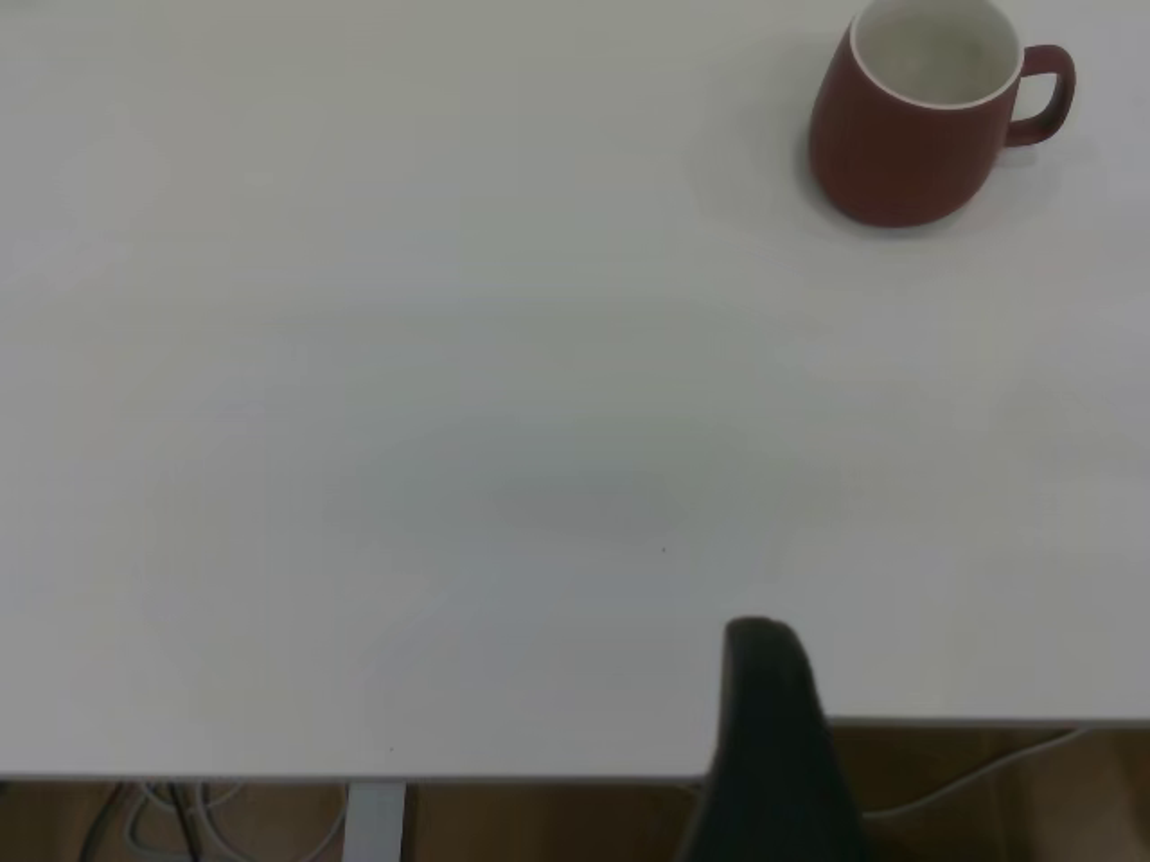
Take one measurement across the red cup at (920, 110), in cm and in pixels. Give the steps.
Actual size: about 8.9 cm
Edge pixels: (835, 56), (994, 157)
Size in the image = sqrt((994 - 835)^2 + (157 - 56)^2) = 188 px
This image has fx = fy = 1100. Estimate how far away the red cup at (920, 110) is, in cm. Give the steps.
Depth = focal length * actual size / size in the image = 1100 * 8.9 / 188 = 52.1 cm
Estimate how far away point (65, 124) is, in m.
0.593
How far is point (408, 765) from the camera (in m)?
0.446
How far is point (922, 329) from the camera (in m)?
0.537
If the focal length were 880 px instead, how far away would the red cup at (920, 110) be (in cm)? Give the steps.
Depth = focal length * actual size / size in the image = 880 * 8.9 / 188 = 41.7 cm
